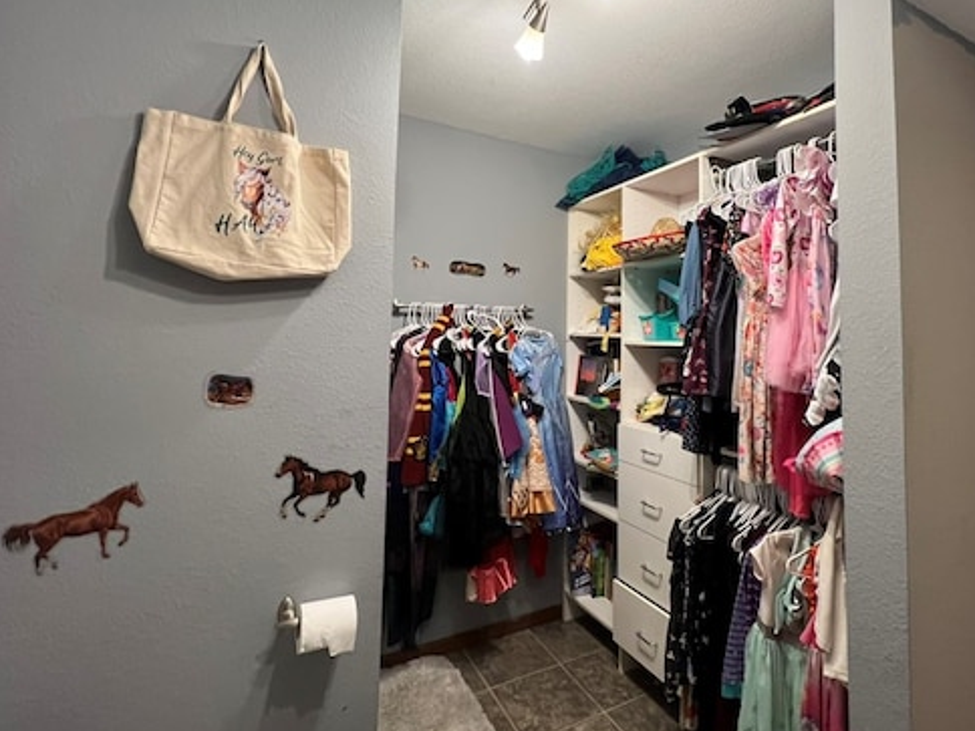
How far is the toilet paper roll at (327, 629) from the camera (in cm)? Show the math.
Edge pixels: (332, 597), (331, 657)
Physical size ≈ 12.6 cm
Size in the image = √((332 - 331)² + (657 - 597)²) = 60 px
Focal length ≈ 480 px
Depth = focal length × physical size / size in the image = 480 × 12.6 / 60 = 100.8 cm
